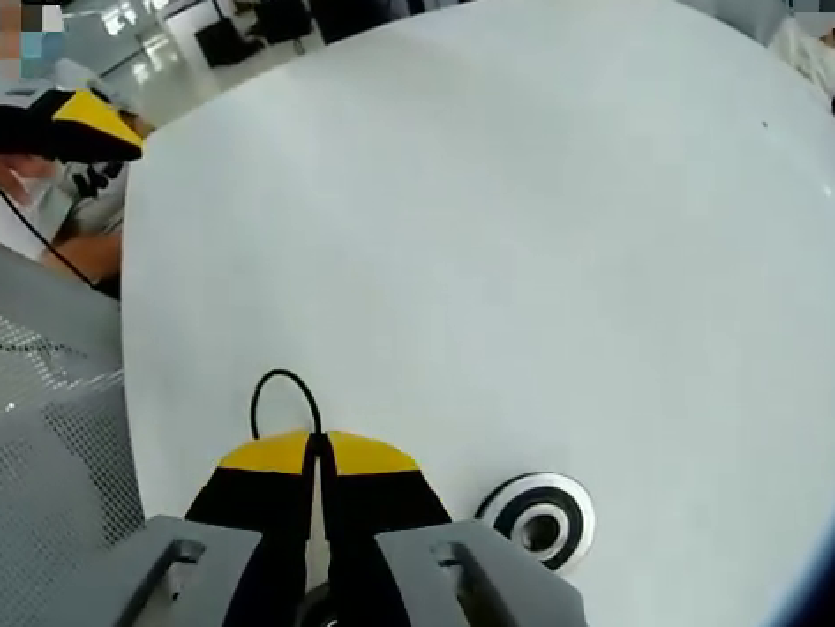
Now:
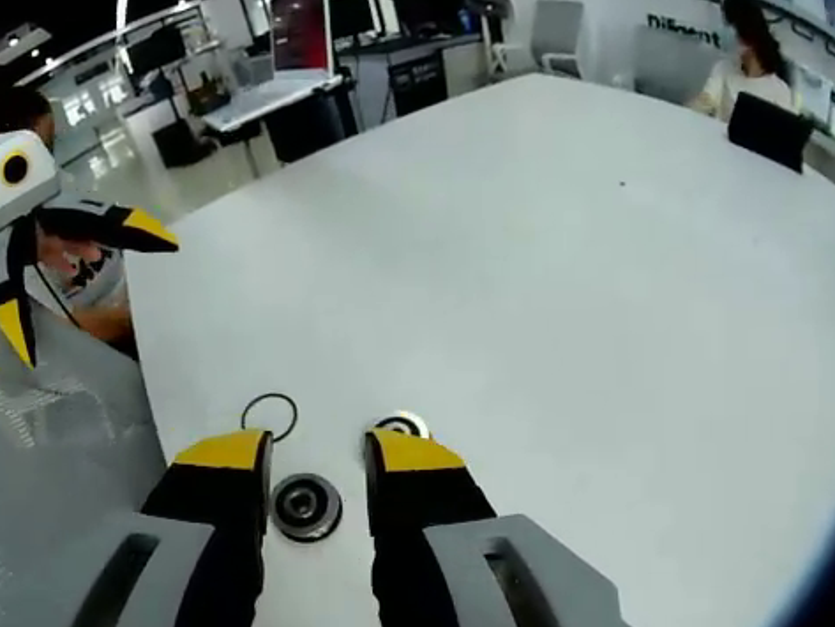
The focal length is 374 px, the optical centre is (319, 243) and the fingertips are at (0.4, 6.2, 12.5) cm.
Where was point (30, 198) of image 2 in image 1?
out of view
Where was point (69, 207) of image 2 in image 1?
out of view
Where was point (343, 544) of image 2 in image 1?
out of view
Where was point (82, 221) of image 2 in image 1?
[10, 122]
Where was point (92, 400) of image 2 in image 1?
[51, 353]
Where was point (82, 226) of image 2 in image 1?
[12, 130]
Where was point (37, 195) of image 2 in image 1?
out of view
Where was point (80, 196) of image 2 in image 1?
[9, 86]
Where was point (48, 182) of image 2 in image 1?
out of view
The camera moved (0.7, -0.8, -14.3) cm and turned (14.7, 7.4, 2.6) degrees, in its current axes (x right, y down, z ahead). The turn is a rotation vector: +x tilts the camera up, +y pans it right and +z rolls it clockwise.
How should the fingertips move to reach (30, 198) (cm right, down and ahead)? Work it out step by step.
Same point in image 1: out of view, so can't triangulate
Estimated depth: about 22.5 cm
Right of the camera: about -22.4 cm
Down from the camera: about -3.5 cm
From the fingertips = (right, down, depth) - fingertips = (-22.4, -3.5, 22.5) - (0.4, 6.2, 12.5) = (-22.8, -9.7, 10.0) cm
If I closed now, would that point be between the fingertips? no
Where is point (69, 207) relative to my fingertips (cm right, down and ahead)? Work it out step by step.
Same point in image 1: out of view, so can't triangulate
Estimated depth: about 24.3 cm
Right of the camera: about -19.5 cm
Down from the camera: about -2.8 cm
From the fingertips = (right, down, depth) - fingertips = (-19.5, -2.8, 24.3) - (0.4, 6.2, 12.5) = (-19.9, -9.0, 11.8) cm
If I closed now, would that point be between the fingertips? no
